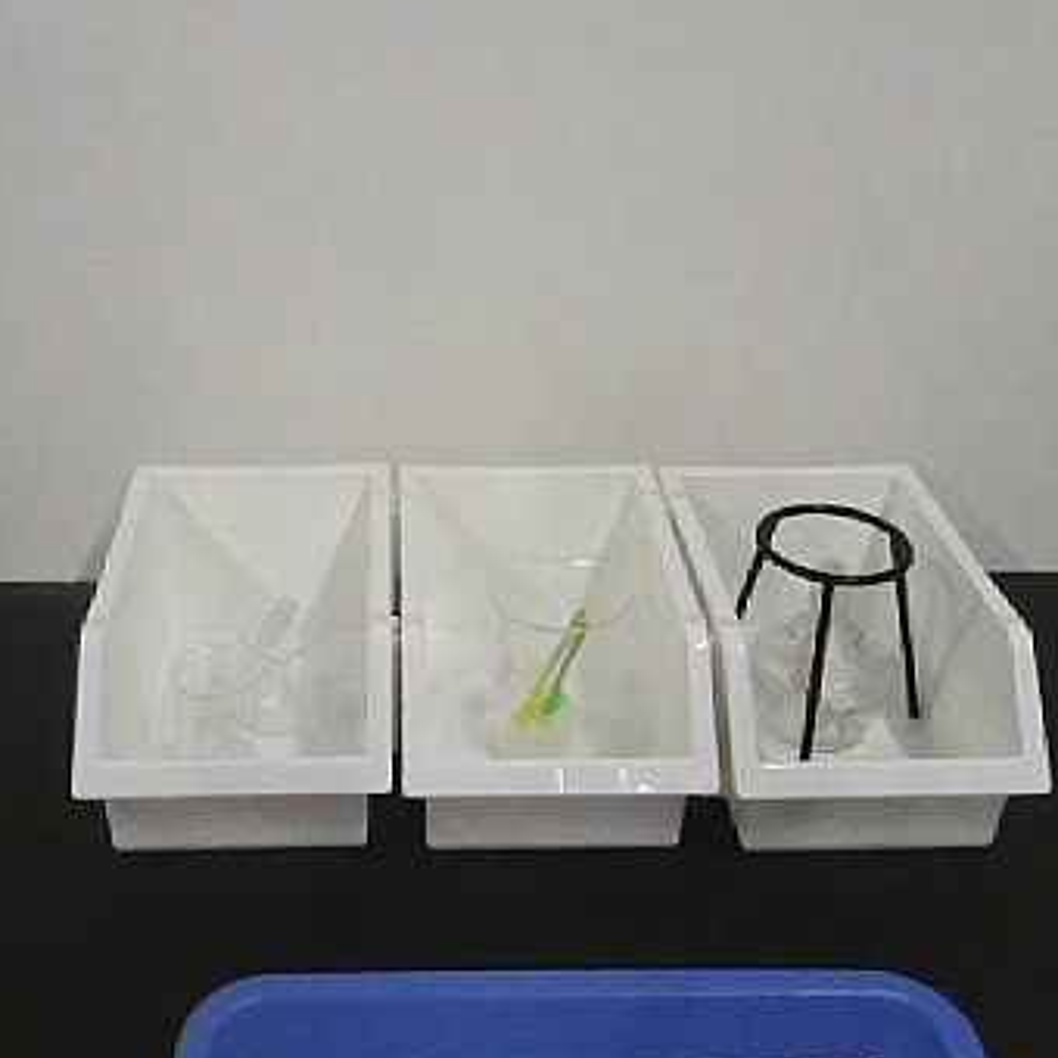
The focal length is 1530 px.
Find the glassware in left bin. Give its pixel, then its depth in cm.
(244, 698), 85.4 cm
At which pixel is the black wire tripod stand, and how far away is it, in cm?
(767, 558), 92.7 cm
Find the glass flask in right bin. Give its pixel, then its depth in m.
(860, 717), 0.866 m
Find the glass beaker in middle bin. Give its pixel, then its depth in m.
(549, 633), 0.940 m
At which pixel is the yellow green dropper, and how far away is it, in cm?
(546, 701), 85.8 cm
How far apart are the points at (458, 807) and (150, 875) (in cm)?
16.0
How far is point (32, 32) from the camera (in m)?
0.88
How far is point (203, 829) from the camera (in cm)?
77.2
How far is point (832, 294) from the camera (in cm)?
94.6
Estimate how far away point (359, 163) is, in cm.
91.0
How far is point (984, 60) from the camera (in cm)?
90.0
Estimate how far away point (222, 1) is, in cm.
87.0
